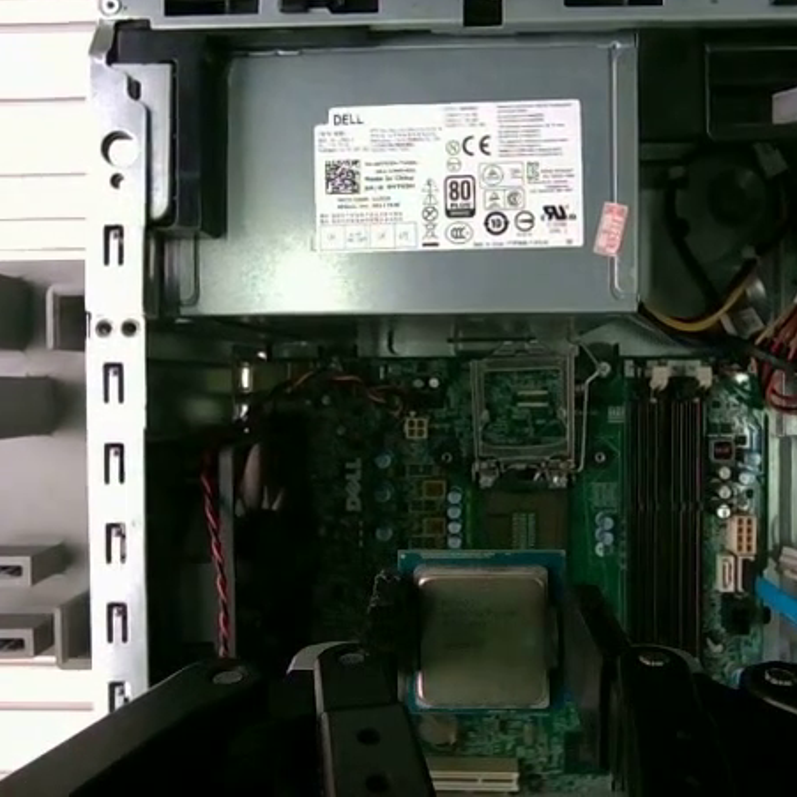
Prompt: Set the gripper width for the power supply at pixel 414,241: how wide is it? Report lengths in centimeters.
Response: 7.9 cm

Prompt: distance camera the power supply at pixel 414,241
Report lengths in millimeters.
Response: 204 mm

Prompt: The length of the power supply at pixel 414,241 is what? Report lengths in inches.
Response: 4.7 in

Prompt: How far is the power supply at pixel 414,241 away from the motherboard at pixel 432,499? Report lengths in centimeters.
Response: 17.2 cm

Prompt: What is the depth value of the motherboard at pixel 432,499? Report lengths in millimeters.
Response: 345 mm

